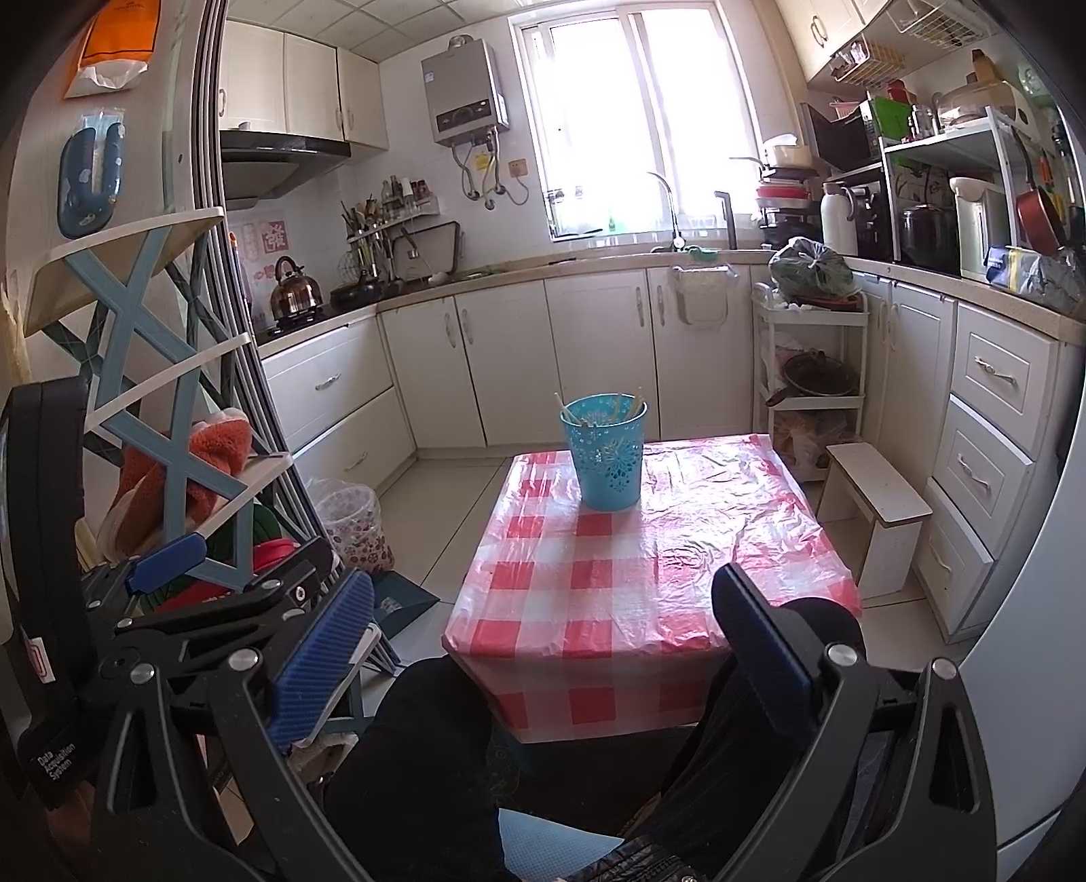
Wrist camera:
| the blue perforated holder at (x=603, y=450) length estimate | 20 cm |
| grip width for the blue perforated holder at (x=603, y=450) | 11 cm |
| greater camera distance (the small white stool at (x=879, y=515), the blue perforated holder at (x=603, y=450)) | The small white stool |
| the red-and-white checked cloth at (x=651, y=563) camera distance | 54 cm |
